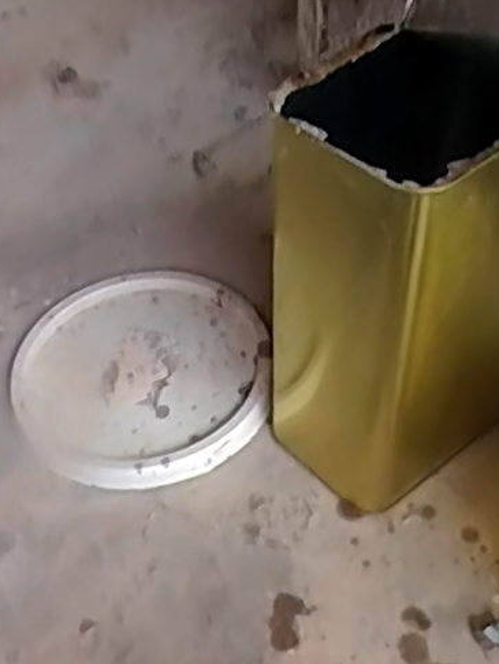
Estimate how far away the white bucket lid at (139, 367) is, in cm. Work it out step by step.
Endpoints: (8, 380), (271, 380)
Physical size ~ 19.9 cm
Size in pixels = 271 - 8 = 263 px
Focal length ~ 820 px
Distance = focal length * physical size / size in pixels = 820 * 19.9 / 263 = 62.0 cm
